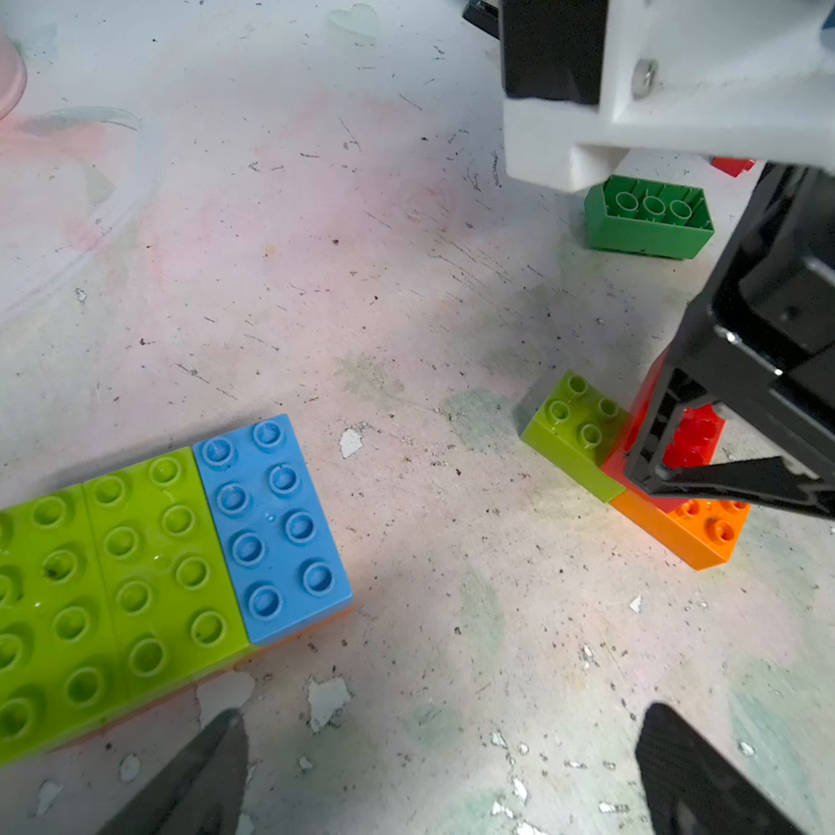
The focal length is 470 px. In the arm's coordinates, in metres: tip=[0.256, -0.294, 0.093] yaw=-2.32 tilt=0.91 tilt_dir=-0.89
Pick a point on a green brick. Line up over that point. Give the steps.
Green brick: at (577, 424)
Spot straight below the gripper: (403, 695)
Offset right in the picture ≈ 0.068 m
Offset up in the picture ≈ 0.094 m
Picture right, in the arm's axes = (cos(yaw), sin(yaw)) = (cos(-2.32), sin(-2.32)) = (-0.681, -0.732)
Picture up, in the arm's axes = (-sin(yaw), cos(yaw)) = (0.732, -0.681)
Move = offset right × picture right + offset up × picture up = 0.068 × (-0.681, -0.732) + 0.094 × (0.732, -0.681) = (0.022, -0.114) m
Goal = tip + move = (0.256, -0.294) + (0.022, -0.114) = (0.278, -0.408) m
Length of the move = √(0.022² + (-0.114)²) = 0.116 m
Already lined up (within 0.02 m)? 0.116 ≥ 0.02, so no
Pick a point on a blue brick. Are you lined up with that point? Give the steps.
Blue brick: at (285, 566)
Spot straight below the gripper: (403, 695)
Offset right in the picture ≈ -0.040 m
Offset up in the picture ≈ 0.035 m
Picture right, in the arm's axes = (cos(yaw), sin(yaw)) = (cos(-2.32), sin(-2.32)) = (-0.681, -0.732)
Picture up, in the arm's axes = (-sin(yaw), cos(yaw)) = (0.732, -0.681)
Move = offset right × picture right + offset up × picture up = -0.040 × (-0.681, -0.732) + 0.035 × (0.732, -0.681) = (0.053, 0.005) m
Goal = tip + move = (0.256, -0.294) + (0.053, 0.005) = (0.309, -0.289) m
Length of the move = √(0.053² + 0.005²) = 0.053 m
Lined up (within 0.02 m)? 0.053 ≥ 0.02, so no
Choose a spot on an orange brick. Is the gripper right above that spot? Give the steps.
Orange brick: at (698, 531)
Spot straight below the gripper: (403, 695)
Offset right in the picture ≈ 0.116 m
Offset up in the picture ≈ 0.055 m
Picture right, in the arm's axes = (cos(yaw), sin(yaw)) = (cos(-2.32), sin(-2.32)) = (-0.681, -0.732)
Picture up, in the arm's axes = (-sin(yaw), cos(yaw)) = (0.732, -0.681)
Move = offset right × picture right + offset up × picture up = 0.116 × (-0.681, -0.732) + 0.055 × (0.732, -0.681) = (-0.039, -0.122) m
Goal = tip + move = (0.256, -0.294) + (-0.039, -0.122) = (0.217, -0.416) m
Length of the move = √((-0.039)² + (-0.122)²) = 0.128 m
Lined up (within 0.02 m)? 0.128 ≥ 0.02, so no
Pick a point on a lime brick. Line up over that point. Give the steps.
Lime brick: at (178, 627)
Spot straight below the gripper: (403, 695)
Offset right in the picture ≈ -0.067 m
Offset up in the picture ≈ 0.018 m
Picture right, in the arm's axes = (cos(yaw), sin(yaw)) = (cos(-2.32), sin(-2.32)) = (-0.681, -0.732)
Picture up, in the arm's axes = (-sin(yaw), cos(yaw)) = (0.732, -0.681)
Move = offset right × picture right + offset up × picture up = -0.067 × (-0.681, -0.732) + 0.018 × (0.732, -0.681) = (0.059, 0.037) m
Goal = tip + move = (0.256, -0.294) + (0.059, 0.037) = (0.315, -0.257) m
Length of the move = √(0.059² + 0.037²) = 0.070 m
Already lined up (within 0.02 m)? 0.070 ≥ 0.02, so no
